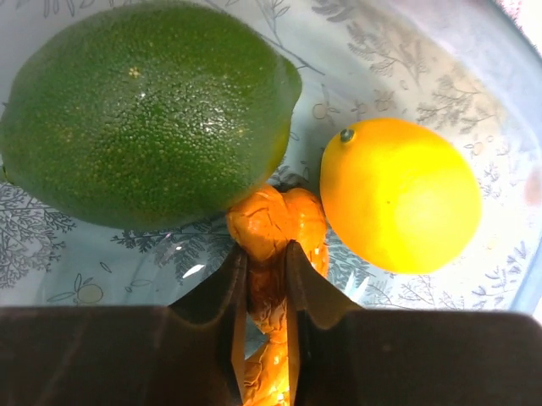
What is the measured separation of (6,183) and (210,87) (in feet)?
0.312

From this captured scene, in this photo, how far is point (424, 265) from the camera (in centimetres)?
14.7

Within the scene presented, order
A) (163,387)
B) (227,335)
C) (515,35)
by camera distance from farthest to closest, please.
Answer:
(515,35)
(227,335)
(163,387)

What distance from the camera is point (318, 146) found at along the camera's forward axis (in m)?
0.175

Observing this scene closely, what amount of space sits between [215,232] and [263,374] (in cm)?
6.8

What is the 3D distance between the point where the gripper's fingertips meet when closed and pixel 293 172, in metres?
0.046

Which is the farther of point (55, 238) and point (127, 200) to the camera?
point (55, 238)

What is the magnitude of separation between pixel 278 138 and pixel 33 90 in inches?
2.50

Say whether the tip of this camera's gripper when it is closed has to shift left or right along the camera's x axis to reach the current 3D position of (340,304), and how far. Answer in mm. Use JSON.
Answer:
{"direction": "right", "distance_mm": 18}

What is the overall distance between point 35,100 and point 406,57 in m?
0.176

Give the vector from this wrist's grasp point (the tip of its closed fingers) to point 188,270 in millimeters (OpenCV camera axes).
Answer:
(-40, 12, 16)

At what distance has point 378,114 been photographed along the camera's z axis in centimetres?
18.5

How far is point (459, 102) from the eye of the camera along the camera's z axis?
21.0 cm

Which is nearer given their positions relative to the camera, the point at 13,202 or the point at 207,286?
the point at 207,286

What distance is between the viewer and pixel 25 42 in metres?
0.113

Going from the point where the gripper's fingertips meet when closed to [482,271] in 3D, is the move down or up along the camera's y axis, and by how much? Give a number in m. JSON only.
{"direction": "down", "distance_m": 0.037}

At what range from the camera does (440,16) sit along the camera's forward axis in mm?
184

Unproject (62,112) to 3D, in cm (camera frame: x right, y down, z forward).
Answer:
(-4.8, -2.2, 7.6)

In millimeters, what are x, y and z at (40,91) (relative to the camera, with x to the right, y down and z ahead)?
(-54, -27, 77)

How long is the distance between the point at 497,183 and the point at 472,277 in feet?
0.270

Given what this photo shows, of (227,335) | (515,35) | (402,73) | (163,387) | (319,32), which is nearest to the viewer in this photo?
(163,387)

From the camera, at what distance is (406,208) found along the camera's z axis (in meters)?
0.132

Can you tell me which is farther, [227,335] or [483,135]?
[483,135]

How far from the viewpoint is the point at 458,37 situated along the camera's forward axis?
0.194 metres

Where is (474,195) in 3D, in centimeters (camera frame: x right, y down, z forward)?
(8.8, -0.5, 14.2)

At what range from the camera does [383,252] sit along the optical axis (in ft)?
0.476

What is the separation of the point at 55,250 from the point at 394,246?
0.465ft
